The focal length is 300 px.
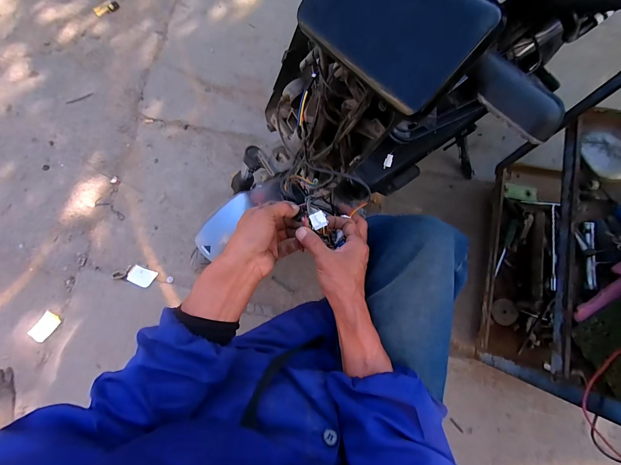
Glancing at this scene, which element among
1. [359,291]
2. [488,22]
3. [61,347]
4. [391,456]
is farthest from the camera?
[61,347]

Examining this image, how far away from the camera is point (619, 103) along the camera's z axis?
100.1 cm

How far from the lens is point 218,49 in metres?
1.23

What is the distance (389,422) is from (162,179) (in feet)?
3.69

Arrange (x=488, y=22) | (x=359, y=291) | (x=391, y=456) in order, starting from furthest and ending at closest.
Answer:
(x=359, y=291) → (x=391, y=456) → (x=488, y=22)

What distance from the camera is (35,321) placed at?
100.1cm

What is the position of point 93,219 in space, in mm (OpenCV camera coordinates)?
(-812, -49, 1102)

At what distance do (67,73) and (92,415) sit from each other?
4.860 ft

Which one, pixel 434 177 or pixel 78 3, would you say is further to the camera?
pixel 78 3

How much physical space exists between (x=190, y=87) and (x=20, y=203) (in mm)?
780

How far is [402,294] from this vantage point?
1.304 ft

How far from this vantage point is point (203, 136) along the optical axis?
3.820 ft

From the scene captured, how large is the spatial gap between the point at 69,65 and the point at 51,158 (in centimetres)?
41.9

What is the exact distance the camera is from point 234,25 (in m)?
1.25

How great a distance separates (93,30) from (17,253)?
985mm

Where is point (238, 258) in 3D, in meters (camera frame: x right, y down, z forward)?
(-0.090, 0.032, 0.367)

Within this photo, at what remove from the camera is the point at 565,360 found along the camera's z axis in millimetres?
569

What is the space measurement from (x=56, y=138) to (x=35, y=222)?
1.111 feet

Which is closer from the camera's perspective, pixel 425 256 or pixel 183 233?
pixel 425 256

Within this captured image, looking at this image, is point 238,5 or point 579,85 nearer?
point 579,85

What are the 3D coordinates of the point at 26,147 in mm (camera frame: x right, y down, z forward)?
(-1115, -334, 1156)

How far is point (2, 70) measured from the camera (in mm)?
1260

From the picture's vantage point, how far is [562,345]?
58.0 cm
